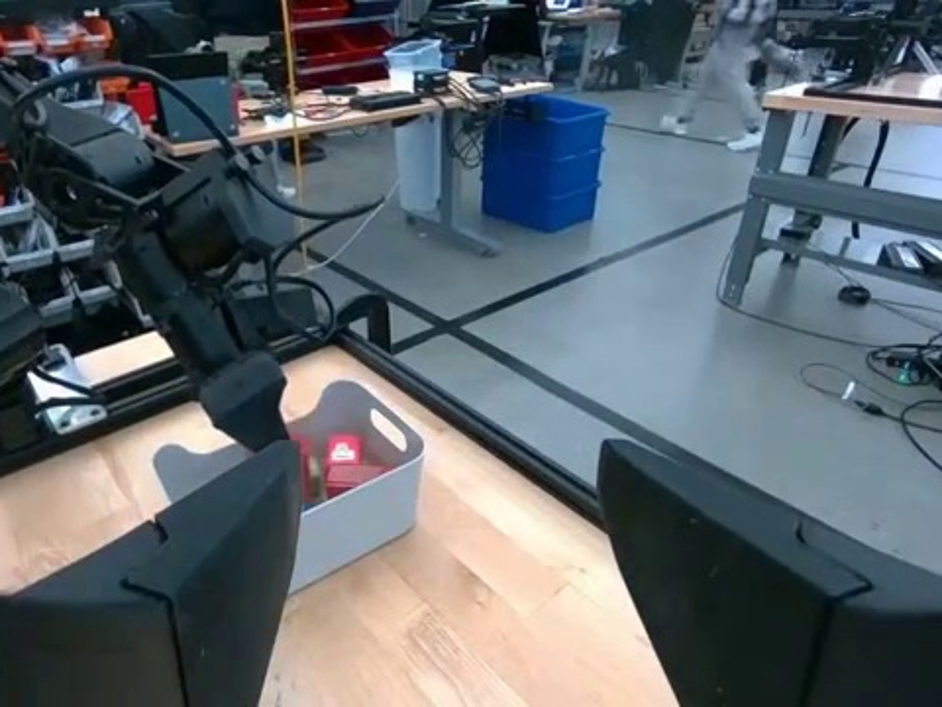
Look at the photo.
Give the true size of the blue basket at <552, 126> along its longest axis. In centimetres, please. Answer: 55 centimetres.
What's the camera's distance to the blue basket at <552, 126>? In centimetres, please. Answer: 311 centimetres.
